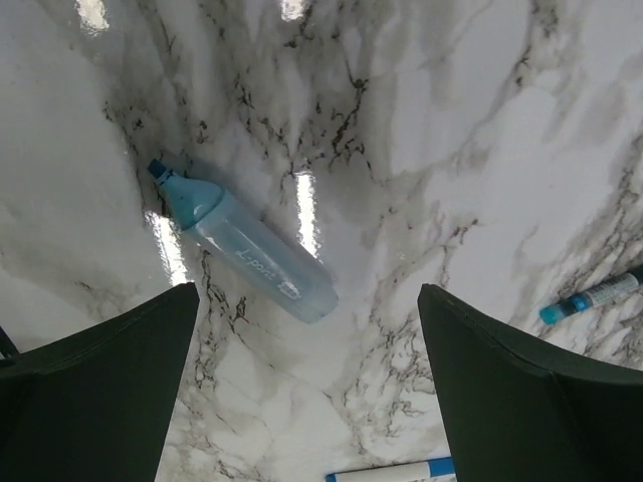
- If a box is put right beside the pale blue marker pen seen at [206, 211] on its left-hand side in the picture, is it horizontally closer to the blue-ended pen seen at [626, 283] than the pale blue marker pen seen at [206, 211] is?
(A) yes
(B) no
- B
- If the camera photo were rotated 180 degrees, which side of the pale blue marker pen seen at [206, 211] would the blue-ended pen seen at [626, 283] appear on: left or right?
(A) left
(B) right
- A
